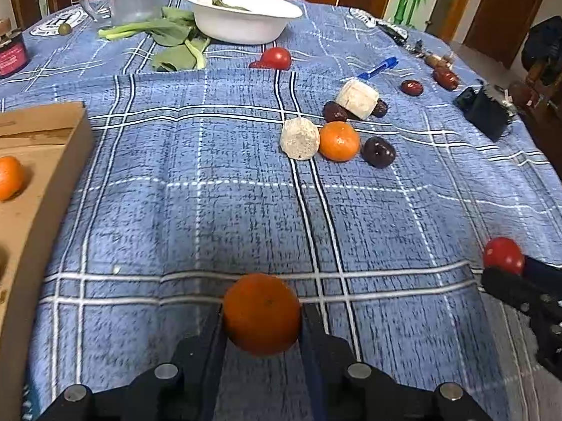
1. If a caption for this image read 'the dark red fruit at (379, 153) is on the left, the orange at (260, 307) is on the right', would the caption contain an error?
yes
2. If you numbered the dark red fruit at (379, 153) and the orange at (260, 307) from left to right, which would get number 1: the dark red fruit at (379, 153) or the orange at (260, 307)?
the orange
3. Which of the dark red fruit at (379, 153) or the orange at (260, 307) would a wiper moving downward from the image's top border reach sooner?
the dark red fruit
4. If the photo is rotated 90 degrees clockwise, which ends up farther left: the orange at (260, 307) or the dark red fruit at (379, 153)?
the orange
